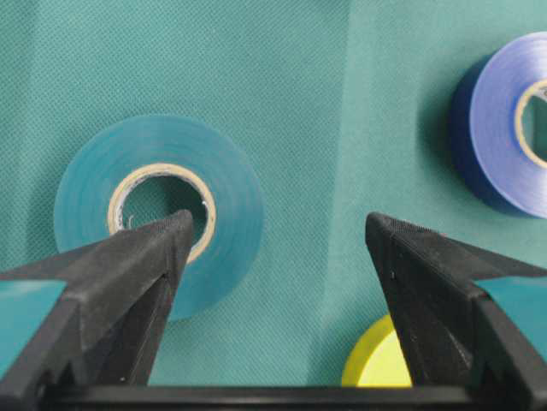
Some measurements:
Question: Compute the norm of the vector from the surface at (45, 129) to the surface at (99, 256). Give it in inches.
Answer: about 4.0in

Question: Is there a teal roll in this image?
Answer: yes

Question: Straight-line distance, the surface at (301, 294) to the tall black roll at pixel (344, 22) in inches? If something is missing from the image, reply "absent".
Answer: absent

